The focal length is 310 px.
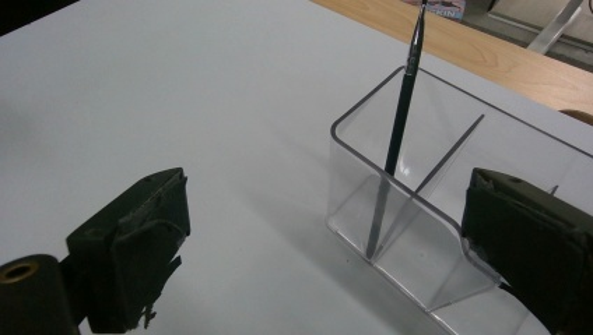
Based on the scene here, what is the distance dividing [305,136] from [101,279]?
0.685 ft

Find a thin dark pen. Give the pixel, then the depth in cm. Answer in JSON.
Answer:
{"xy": [402, 117], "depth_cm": 15.5}

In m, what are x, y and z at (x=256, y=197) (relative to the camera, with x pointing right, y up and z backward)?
(-0.030, -0.023, -0.229)

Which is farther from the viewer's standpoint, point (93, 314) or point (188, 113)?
point (188, 113)

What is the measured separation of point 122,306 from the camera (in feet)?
0.206

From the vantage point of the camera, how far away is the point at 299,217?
21.9cm

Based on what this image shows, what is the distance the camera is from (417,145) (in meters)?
0.187

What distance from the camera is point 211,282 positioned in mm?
197

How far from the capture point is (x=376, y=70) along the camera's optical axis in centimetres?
29.6

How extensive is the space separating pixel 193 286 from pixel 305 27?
0.931ft

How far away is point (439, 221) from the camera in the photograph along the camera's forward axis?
0.107 m

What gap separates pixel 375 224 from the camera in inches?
6.08

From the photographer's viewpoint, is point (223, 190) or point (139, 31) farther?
point (139, 31)

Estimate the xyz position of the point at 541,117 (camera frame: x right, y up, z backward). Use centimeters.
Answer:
(20.8, 4.2, -25.5)

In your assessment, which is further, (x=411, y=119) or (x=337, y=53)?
(x=337, y=53)

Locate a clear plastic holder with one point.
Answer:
(350, 189)

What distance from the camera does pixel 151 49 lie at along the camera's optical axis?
0.331 m

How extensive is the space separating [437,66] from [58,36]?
1.382 feet

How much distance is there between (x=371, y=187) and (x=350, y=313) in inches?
3.77
